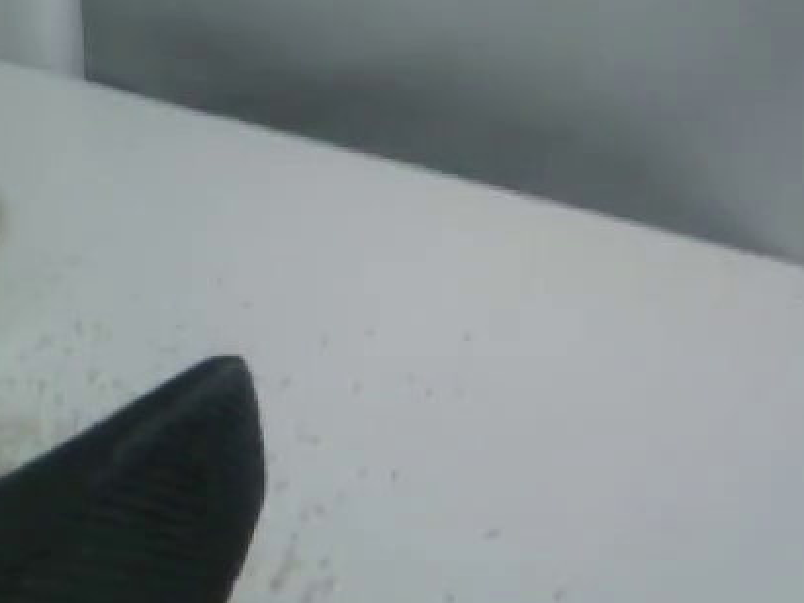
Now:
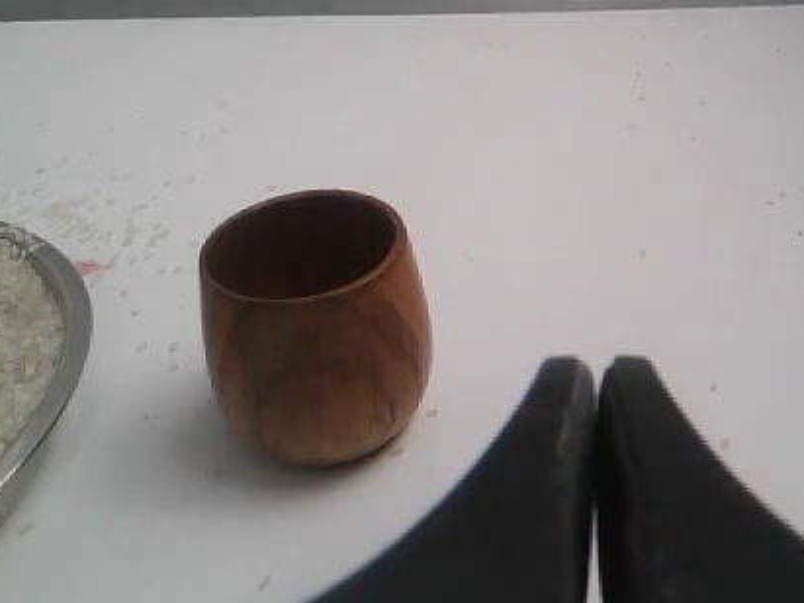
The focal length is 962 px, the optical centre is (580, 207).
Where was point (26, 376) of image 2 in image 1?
out of view
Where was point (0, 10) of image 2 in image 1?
[267, 109]
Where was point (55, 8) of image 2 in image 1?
[324, 123]
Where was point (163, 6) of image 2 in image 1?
[438, 152]
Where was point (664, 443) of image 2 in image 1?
on the gripper
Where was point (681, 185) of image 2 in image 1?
out of view
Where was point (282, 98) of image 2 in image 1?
[544, 349]
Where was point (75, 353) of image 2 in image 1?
out of view
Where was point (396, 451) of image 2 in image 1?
out of view
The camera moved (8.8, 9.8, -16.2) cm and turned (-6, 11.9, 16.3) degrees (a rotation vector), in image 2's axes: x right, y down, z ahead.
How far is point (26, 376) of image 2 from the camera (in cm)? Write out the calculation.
Same point in image 1: out of view, so can't triangulate
Depth ~ 34.4 cm
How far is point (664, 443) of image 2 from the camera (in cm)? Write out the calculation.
Same point in image 1: it moves with the camera, so can't triangulate
Depth ~ 9.5 cm
